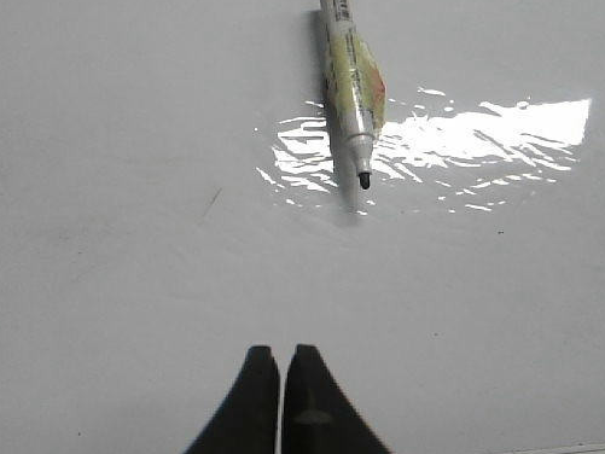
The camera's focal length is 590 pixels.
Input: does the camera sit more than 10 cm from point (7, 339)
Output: yes
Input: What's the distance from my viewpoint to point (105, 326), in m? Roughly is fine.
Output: Its depth is about 0.26 m.
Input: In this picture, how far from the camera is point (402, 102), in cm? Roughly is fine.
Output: 31 cm or so.
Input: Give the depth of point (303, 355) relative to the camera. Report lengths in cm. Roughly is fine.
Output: Around 11 cm.
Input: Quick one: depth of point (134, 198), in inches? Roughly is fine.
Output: Depth: 11 in.
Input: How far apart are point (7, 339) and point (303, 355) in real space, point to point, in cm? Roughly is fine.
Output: That's roughly 19 cm.
